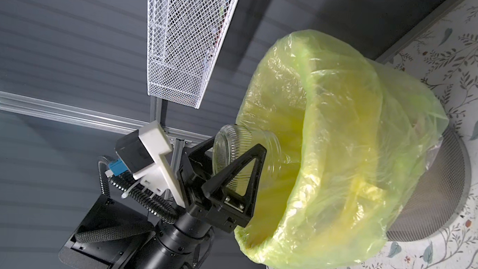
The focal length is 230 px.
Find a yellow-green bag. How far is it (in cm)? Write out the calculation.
Location: (355, 119)
Endpoints: (267, 265), (370, 60)
Size in pixels = sqrt((370 - 267)**2 + (265 - 60)**2) = 229 px
Physical size ~ 21.1 cm
Depth = focal length * physical size / size in pixels = 230 * 21.1 / 229 = 21.2 cm
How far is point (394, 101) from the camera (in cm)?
21.6
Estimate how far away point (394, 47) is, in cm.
49.3
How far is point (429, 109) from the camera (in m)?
0.229
